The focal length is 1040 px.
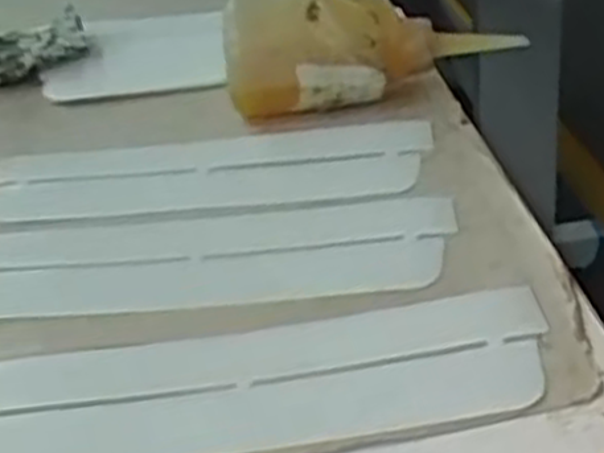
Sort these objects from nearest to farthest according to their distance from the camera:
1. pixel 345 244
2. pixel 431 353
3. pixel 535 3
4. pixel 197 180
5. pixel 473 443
pixel 473 443
pixel 431 353
pixel 345 244
pixel 197 180
pixel 535 3

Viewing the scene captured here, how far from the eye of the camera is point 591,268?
1.745 metres

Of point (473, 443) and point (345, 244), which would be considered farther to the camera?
point (345, 244)

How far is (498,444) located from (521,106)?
127.4cm

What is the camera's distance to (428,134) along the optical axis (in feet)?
1.771

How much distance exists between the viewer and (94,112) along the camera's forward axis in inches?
24.12

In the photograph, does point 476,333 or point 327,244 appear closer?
point 476,333

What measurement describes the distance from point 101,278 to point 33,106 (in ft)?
0.680

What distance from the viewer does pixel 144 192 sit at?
1.732ft

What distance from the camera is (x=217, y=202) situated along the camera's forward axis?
20.25 inches

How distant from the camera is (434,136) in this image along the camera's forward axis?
53.7cm

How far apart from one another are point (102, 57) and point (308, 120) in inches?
7.16

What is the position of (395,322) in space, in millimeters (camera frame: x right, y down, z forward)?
(37, 38, 406)

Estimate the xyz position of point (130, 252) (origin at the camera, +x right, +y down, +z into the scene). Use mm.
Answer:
(-78, 12, 481)

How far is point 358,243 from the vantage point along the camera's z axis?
46.6 cm

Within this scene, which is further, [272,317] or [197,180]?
[197,180]

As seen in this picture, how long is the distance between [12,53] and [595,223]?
1296 mm

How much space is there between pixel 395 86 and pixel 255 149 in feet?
0.300

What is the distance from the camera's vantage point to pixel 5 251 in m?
0.491

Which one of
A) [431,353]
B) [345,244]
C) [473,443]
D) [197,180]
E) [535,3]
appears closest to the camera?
[473,443]

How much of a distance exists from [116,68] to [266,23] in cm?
14.8

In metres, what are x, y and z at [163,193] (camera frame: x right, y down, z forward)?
(-0.069, -0.016, 0.523)

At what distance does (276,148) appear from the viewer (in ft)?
1.797
